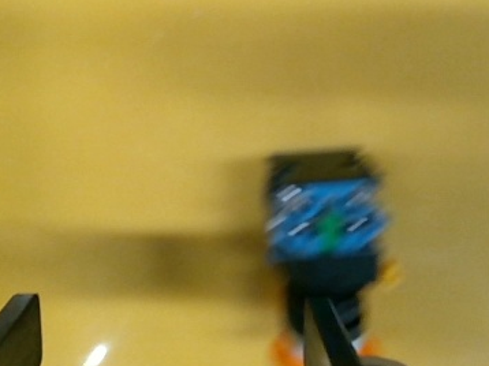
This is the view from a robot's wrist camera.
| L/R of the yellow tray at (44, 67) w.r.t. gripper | Left. |
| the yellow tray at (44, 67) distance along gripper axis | 23 millimeters. |
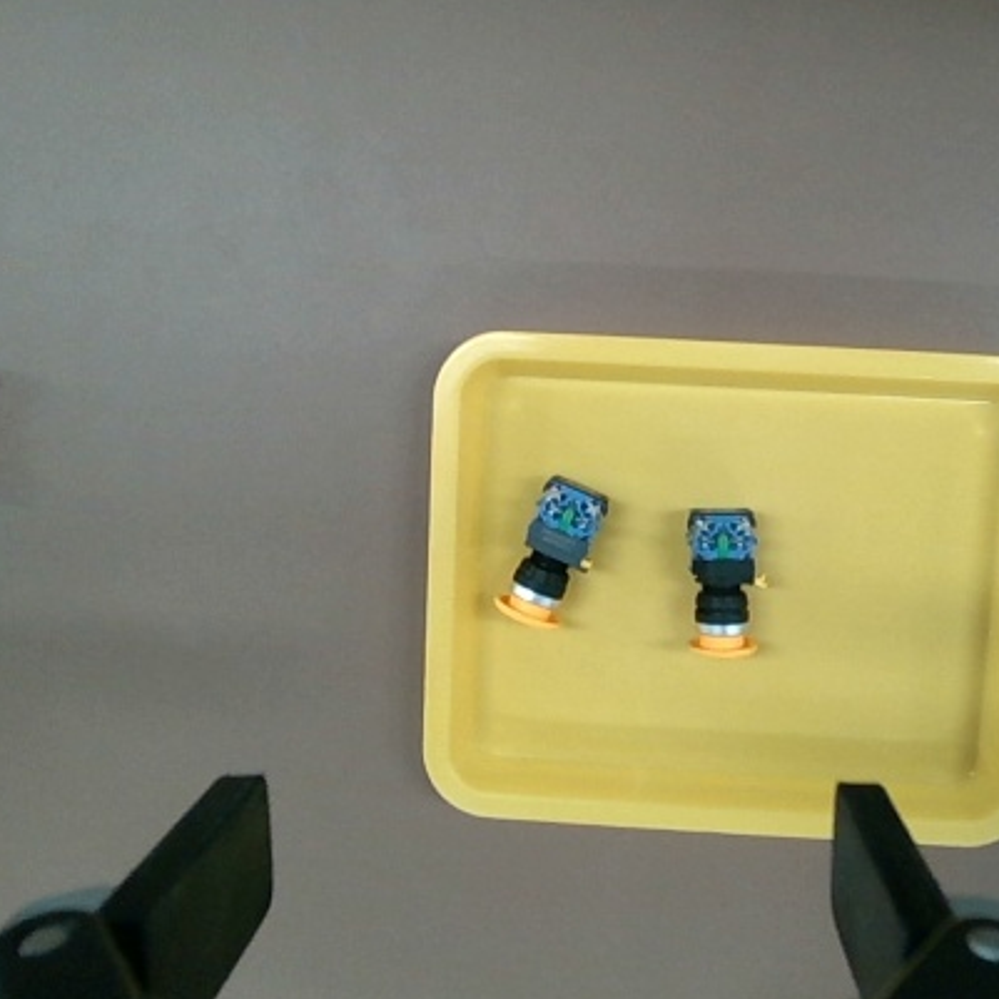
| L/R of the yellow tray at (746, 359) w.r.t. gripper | Right. |
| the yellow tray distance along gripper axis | 346 millimeters. |
